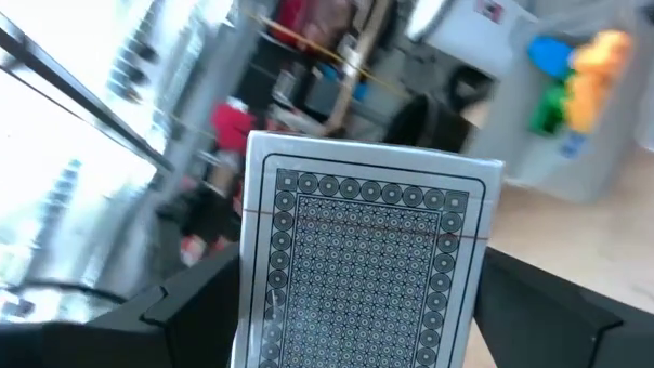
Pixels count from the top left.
> How far laterally do the gripper fingers have to travel to be aligned with the deck at pixel (368, 275)? Report lengths in cm.
Maybe 0.3 cm right.
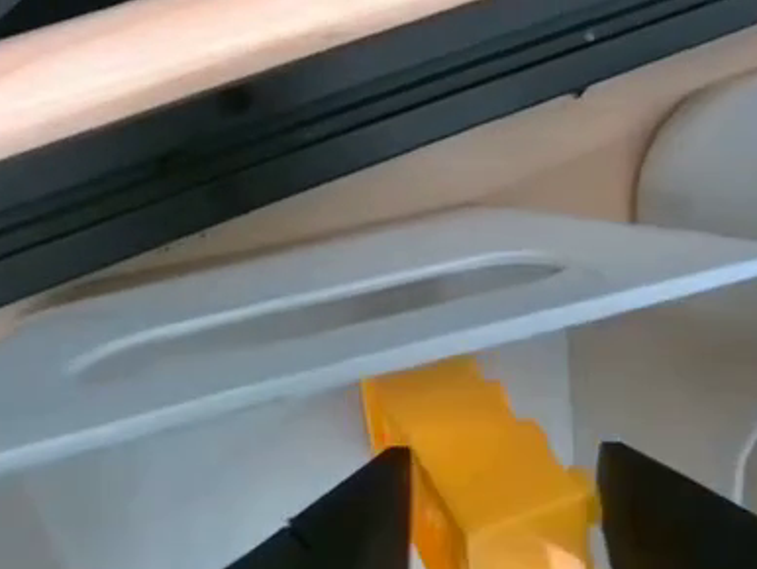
> How far laterally do the gripper fingers have to travel to be aligned with the yellow block at pixel (477, 493)? Report lengths in cm.
Maybe 0.5 cm left.
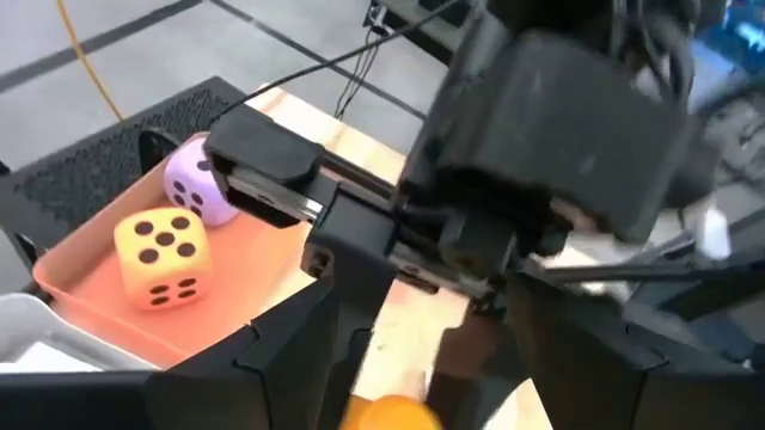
> How far laterally do the gripper fingers have to travel to be aligned with the orange tray at pixel (72, 269)? Report lengths in cm.
Maybe 32.1 cm left.
